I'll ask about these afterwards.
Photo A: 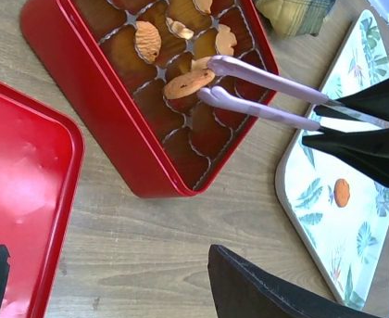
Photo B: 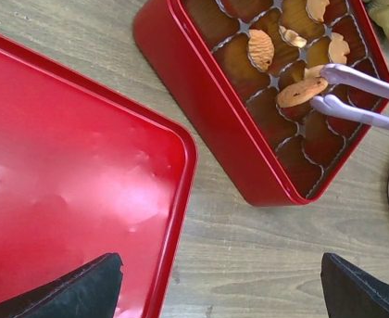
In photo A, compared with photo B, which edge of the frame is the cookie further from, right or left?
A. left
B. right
B.
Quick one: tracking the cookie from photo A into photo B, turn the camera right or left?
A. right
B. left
A.
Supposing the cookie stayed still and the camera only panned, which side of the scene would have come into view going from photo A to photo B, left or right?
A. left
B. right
A.
